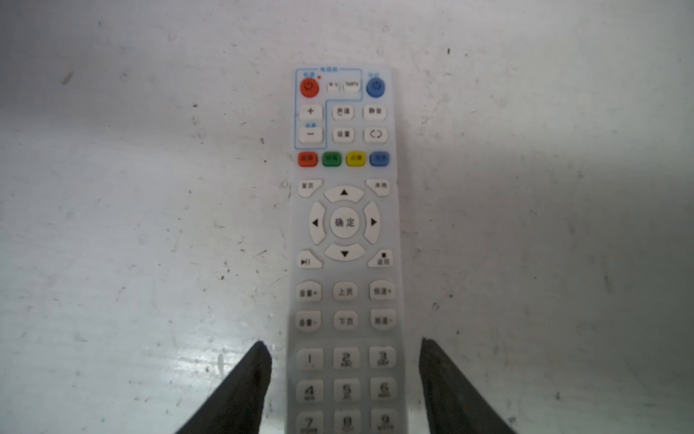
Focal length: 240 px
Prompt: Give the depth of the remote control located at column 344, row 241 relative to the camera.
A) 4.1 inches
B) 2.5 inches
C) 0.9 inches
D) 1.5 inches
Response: A

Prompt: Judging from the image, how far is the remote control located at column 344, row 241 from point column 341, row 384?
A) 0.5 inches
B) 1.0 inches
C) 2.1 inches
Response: C

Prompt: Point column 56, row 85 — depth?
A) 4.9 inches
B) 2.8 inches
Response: A

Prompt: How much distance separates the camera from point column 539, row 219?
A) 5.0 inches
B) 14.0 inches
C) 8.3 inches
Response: A

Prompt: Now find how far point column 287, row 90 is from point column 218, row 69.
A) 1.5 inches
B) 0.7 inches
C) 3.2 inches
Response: A

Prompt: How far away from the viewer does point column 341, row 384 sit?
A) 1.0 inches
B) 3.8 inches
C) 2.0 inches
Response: B

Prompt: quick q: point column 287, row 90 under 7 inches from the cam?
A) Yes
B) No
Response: A

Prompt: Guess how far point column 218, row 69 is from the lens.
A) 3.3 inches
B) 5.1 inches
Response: B

